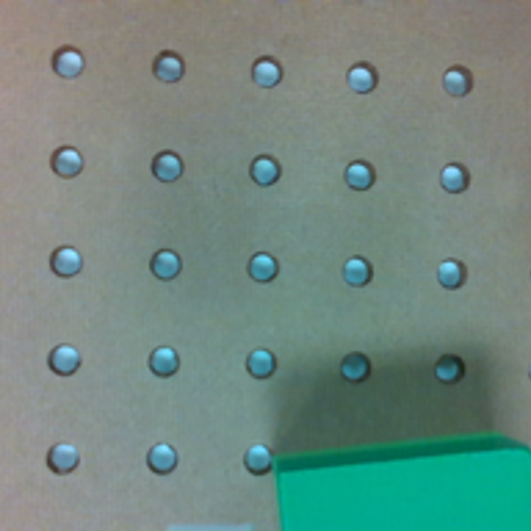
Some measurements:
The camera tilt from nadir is 4°.
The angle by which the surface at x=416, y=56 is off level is 0°.
